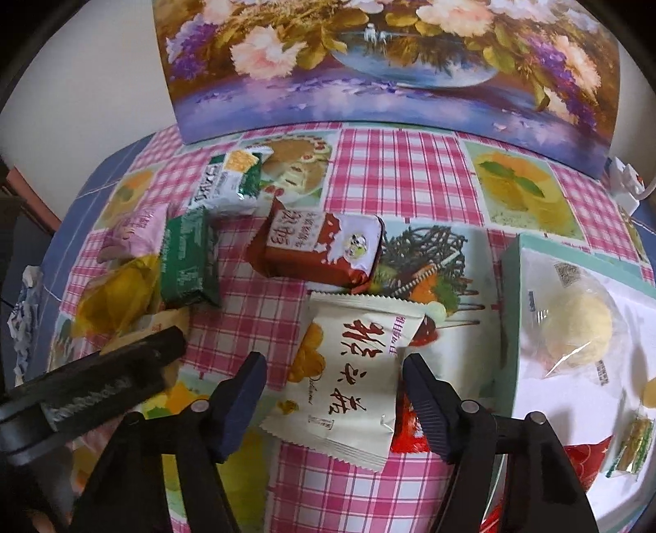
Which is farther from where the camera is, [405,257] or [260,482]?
[405,257]

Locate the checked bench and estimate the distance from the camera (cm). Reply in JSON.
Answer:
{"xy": [394, 172], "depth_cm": 19.4}

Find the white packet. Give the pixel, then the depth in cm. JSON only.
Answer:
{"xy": [349, 369], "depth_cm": 11.8}

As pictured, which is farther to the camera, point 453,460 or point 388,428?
point 388,428

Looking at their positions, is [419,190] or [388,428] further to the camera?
[419,190]

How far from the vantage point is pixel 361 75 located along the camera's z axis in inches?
7.48

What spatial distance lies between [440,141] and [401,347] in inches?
8.40

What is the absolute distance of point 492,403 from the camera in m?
0.12

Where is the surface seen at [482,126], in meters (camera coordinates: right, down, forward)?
(0.166, -0.180, 0.198)

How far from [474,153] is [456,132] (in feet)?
0.14

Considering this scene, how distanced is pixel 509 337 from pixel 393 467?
0.313ft

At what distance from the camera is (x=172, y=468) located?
118mm

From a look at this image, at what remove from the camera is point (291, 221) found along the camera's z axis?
153 millimetres

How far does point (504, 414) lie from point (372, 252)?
0.376ft

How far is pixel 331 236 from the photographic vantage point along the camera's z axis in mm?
144

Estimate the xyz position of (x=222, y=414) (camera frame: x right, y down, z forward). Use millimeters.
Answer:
(-37, 42, 72)

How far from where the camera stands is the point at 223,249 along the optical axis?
0.604 ft

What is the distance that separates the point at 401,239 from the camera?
167mm

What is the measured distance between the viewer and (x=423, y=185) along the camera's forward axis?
0.604 ft
